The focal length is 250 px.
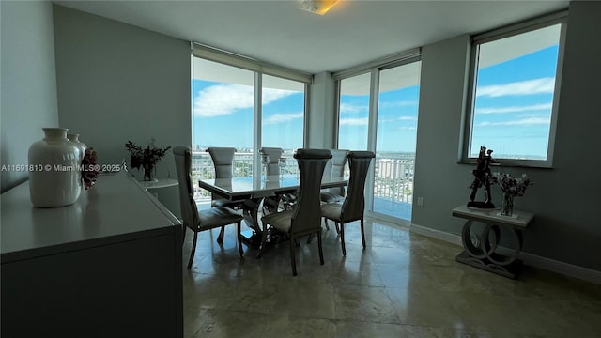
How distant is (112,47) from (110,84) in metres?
0.40

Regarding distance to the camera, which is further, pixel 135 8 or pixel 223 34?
pixel 223 34

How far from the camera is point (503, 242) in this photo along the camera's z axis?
107 inches

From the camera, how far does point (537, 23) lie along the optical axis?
8.21 feet

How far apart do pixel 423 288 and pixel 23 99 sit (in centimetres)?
309

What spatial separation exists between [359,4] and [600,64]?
2127 millimetres

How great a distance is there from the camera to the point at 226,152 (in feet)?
10.8

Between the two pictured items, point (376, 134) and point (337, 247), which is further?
point (376, 134)

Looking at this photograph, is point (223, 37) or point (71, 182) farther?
point (223, 37)

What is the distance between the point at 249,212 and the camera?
2850 mm

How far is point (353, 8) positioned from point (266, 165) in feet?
7.10

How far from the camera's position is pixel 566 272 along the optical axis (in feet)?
7.55

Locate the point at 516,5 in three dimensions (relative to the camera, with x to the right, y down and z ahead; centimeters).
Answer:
(197, -150, 229)

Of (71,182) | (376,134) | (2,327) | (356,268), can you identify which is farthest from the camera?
(376,134)

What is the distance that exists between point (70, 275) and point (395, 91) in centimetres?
411

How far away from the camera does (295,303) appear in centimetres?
181

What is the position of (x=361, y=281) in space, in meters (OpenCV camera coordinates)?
(0.52, 0.96, 2.13)

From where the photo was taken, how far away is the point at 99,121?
2756mm

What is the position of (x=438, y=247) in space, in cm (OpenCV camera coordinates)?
(159, 91, 289)

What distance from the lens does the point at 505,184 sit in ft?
7.48

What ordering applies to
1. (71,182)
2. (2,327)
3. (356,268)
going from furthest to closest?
(356,268)
(71,182)
(2,327)

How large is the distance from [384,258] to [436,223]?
1.12 metres

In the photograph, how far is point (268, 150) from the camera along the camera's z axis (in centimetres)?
363
